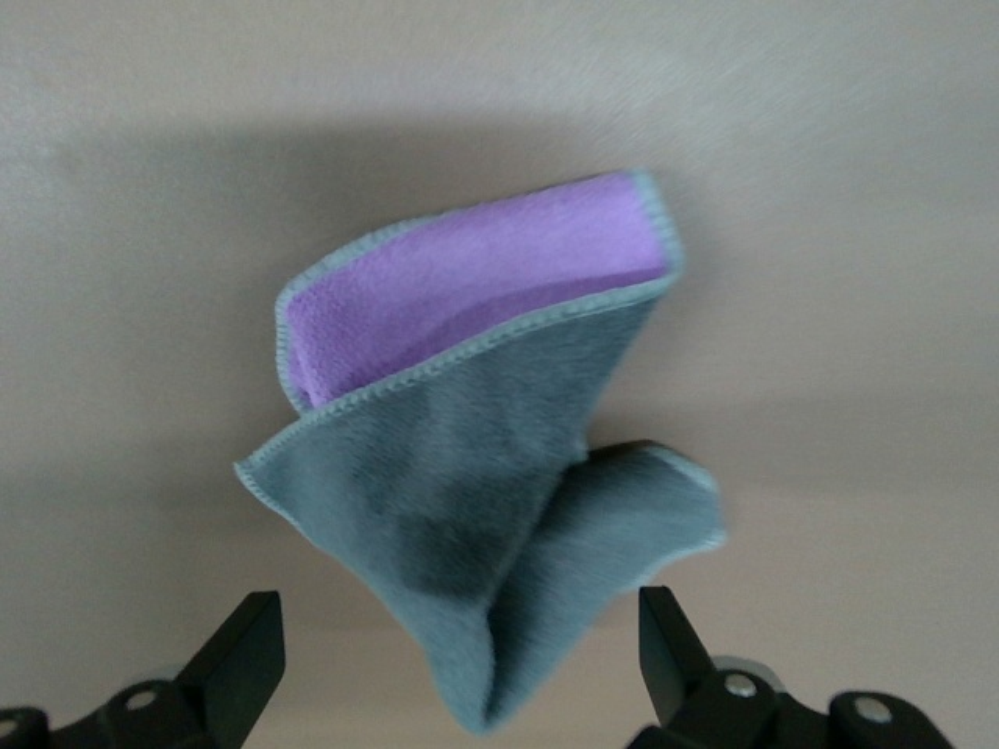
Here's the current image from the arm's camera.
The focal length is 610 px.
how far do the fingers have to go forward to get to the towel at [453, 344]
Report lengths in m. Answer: Around 0.046 m
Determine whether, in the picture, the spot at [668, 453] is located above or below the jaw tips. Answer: Above
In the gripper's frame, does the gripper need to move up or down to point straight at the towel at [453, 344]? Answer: Up
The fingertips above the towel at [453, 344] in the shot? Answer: Nope
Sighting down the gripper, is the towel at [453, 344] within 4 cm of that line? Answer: Nope
